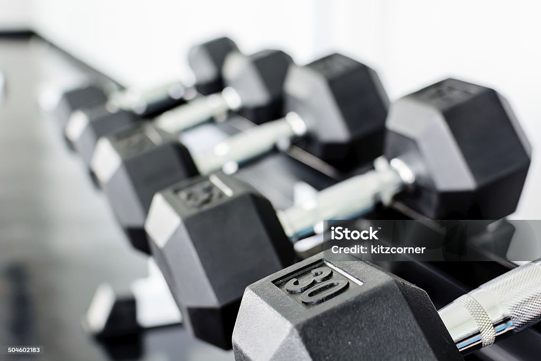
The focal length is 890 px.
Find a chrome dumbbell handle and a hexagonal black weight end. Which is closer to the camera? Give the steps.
Chrome dumbbell handle: at (198, 111), depth ≈ 88.5 cm
Hexagonal black weight end: at (215, 249), depth ≈ 57.1 cm
Comparison: 57.1 < 88.5
Closer: hexagonal black weight end
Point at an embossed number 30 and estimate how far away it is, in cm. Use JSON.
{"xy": [318, 289], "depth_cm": 47.4}
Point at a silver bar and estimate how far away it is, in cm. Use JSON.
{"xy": [344, 199], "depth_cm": 65.2}
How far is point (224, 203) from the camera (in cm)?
58.8
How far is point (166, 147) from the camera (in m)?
0.716
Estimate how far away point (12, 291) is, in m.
0.830
